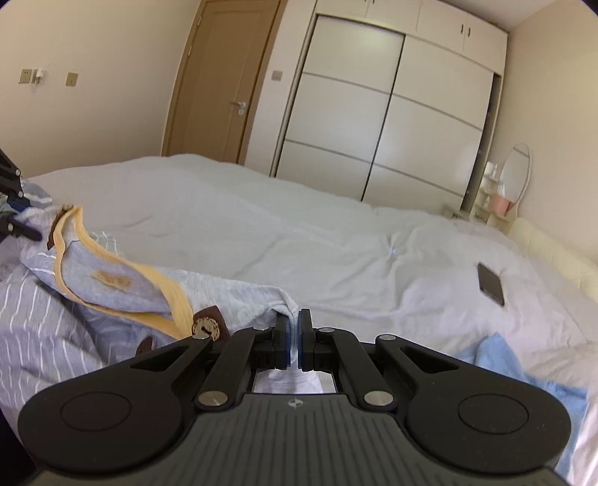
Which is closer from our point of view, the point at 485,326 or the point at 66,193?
the point at 485,326

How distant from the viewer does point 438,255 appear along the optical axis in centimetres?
67.6

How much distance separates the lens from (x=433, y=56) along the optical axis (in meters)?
1.637

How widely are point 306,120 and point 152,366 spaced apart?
7.502ft

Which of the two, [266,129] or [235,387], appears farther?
[266,129]

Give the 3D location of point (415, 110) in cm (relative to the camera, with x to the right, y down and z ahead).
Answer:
(94.7, -113.7, 185.5)

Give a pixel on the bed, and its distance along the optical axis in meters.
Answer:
(299, 232), 0.740 meters

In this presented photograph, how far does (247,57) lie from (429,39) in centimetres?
162.3

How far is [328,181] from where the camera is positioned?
2229 mm

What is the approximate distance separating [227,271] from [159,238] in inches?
6.91

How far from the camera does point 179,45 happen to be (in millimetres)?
2058

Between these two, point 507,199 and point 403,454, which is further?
point 507,199

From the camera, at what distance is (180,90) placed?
7.569 feet

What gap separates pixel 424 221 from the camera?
3.278 ft

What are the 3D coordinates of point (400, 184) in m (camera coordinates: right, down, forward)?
(0.860, -0.570, 2.127)

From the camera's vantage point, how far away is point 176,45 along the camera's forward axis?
201.8cm

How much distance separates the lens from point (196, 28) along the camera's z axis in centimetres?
204.0

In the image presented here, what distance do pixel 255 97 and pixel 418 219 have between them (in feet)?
6.358
